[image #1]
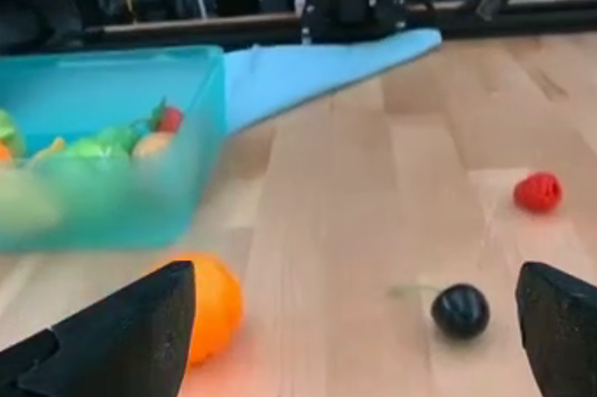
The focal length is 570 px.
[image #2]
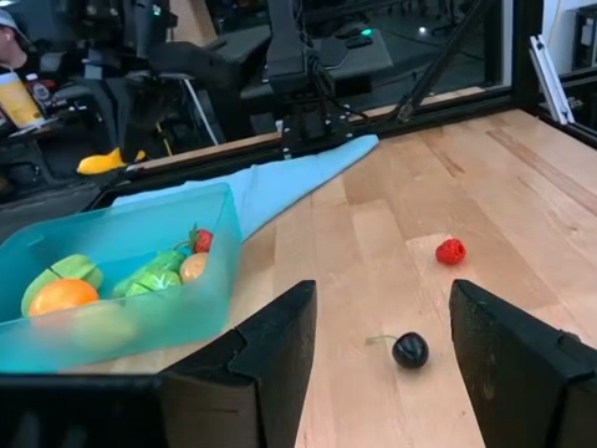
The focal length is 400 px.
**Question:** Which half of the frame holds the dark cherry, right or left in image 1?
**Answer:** right

